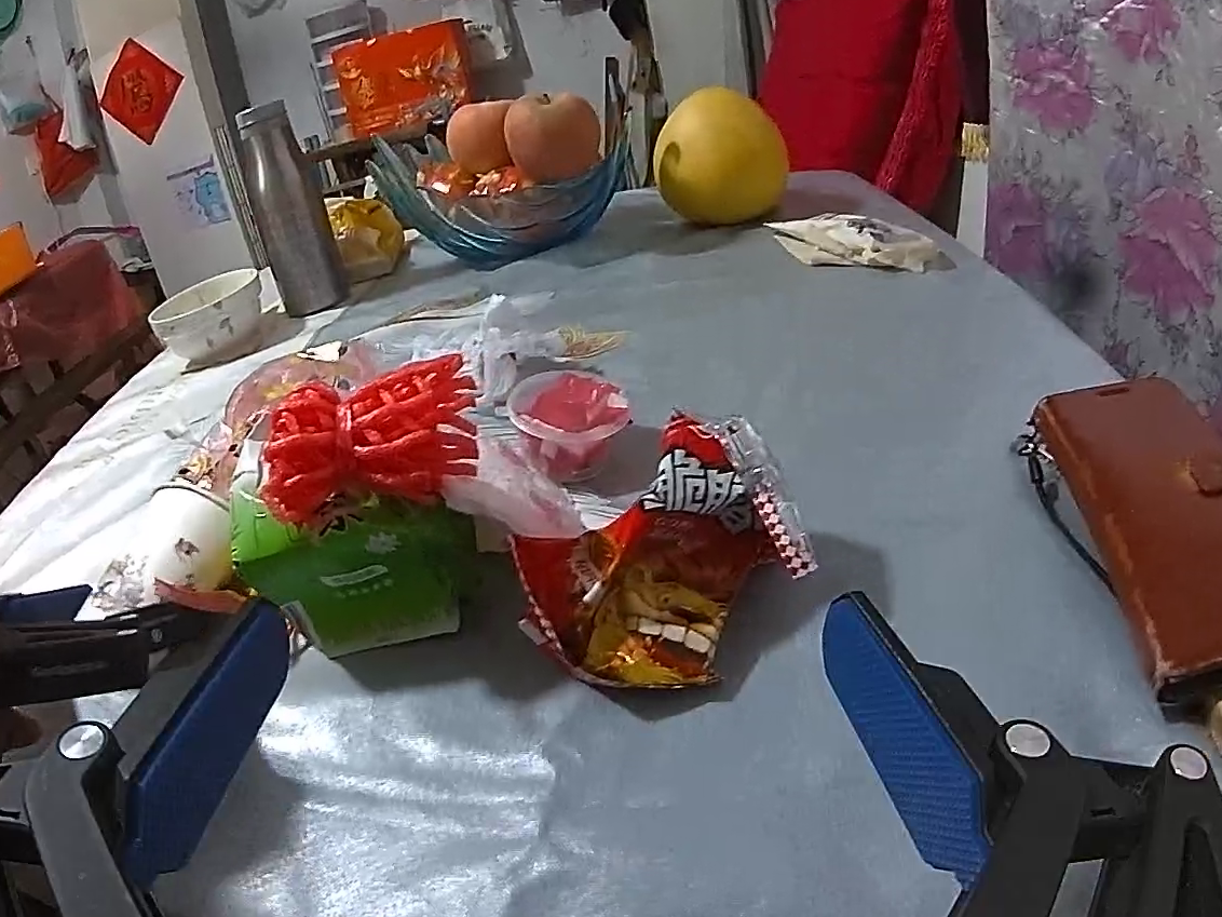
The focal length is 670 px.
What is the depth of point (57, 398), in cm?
139.2
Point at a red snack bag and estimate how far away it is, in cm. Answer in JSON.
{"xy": [629, 603], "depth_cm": 20.8}
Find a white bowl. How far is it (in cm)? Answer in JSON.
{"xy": [209, 320], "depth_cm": 52.4}
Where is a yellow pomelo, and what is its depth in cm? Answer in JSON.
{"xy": [719, 169], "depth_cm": 54.8}
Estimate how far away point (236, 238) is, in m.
2.31
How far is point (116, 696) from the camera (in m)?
0.23
